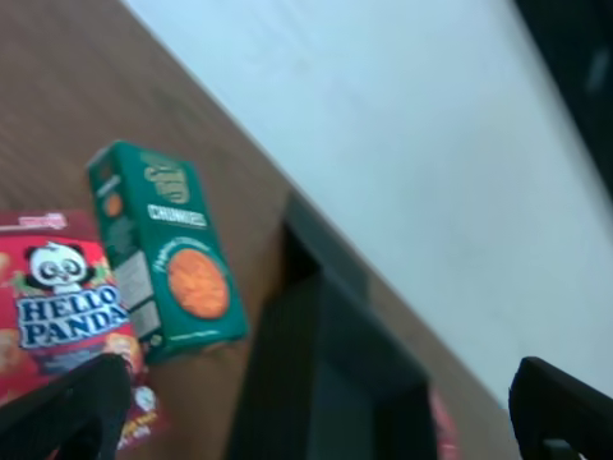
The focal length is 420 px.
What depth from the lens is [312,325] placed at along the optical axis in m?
0.341

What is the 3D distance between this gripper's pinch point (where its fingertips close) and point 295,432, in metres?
0.196

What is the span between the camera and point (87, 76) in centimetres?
38.5

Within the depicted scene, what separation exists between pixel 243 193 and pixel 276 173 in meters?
0.117

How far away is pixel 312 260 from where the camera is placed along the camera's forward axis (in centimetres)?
42.7

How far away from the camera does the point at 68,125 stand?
337 mm

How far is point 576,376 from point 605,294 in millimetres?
245

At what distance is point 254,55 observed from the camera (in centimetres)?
56.4

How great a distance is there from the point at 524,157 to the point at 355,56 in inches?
12.01

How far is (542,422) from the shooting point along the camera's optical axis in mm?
81

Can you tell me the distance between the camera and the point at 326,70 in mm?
572

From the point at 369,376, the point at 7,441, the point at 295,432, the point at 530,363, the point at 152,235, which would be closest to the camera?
the point at 7,441

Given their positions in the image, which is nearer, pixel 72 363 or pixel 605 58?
pixel 72 363

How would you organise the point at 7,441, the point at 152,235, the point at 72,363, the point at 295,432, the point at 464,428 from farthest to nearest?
1. the point at 464,428
2. the point at 152,235
3. the point at 295,432
4. the point at 72,363
5. the point at 7,441

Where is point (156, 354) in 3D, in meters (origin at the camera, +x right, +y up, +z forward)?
(-0.095, -0.079, 0.264)

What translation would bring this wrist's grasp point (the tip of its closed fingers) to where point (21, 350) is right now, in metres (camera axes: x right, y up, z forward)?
(-0.134, -0.022, 0.099)

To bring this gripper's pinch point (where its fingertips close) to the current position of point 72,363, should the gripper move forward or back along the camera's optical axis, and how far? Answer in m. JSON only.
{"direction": "forward", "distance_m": 0.112}

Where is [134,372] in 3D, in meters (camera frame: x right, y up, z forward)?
(-0.095, -0.079, 0.230)

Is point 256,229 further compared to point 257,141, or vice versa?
point 257,141

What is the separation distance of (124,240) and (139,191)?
3.9cm

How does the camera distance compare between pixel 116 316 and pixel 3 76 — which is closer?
pixel 116 316

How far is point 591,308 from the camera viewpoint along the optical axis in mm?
794

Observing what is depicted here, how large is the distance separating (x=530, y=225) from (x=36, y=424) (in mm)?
761

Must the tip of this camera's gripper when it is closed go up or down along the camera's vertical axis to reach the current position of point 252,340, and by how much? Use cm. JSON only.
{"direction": "down", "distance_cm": 6.8}

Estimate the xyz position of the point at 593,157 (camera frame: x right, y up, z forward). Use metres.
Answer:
(0.445, 0.112, 0.627)

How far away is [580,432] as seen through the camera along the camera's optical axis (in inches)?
2.75

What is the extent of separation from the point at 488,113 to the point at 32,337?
23.77 inches
